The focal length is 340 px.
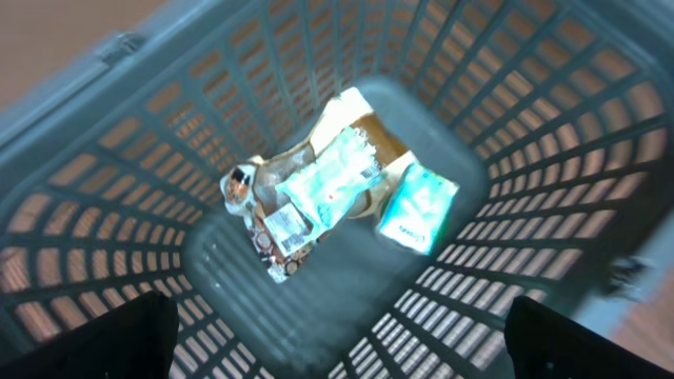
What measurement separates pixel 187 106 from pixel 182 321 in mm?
201

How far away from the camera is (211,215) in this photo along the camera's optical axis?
0.408 m

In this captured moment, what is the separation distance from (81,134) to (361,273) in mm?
308

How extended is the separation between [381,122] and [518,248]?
237 millimetres

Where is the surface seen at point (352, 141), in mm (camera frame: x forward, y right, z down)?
(407, 16, -58)

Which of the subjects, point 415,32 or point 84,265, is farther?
point 415,32

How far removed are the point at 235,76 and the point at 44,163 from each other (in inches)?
5.27

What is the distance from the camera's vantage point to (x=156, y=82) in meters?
0.211

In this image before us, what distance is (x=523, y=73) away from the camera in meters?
0.299

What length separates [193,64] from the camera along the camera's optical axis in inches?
8.76

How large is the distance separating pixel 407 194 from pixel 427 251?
0.180 feet

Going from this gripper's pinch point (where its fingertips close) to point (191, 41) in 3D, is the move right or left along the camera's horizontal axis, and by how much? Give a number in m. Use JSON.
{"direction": "left", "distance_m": 0.089}

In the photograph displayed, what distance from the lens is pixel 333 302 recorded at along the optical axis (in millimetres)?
404

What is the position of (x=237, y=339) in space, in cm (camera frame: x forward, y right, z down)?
(37.3, -11.1, 16.3)

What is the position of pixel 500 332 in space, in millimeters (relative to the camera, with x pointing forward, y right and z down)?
(212, 101, 89)

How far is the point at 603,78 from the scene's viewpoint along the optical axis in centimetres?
25.2

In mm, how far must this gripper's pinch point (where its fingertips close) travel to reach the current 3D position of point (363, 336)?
319

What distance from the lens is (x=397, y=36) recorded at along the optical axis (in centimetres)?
37.4

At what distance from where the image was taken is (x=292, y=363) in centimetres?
38.9

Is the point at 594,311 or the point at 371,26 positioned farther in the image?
the point at 371,26

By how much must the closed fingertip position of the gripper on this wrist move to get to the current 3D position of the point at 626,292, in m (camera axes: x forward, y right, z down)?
(0.074, 0.145, 0.017)

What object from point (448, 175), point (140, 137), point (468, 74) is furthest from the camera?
point (448, 175)

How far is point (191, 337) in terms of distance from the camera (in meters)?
0.312

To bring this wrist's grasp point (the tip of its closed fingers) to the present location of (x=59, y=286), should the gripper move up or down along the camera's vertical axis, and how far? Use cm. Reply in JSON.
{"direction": "down", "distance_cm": 3.2}

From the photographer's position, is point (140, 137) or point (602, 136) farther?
point (602, 136)

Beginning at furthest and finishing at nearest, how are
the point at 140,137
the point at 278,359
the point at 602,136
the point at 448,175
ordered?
the point at 448,175 > the point at 278,359 > the point at 602,136 > the point at 140,137

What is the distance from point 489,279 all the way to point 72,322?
302 millimetres
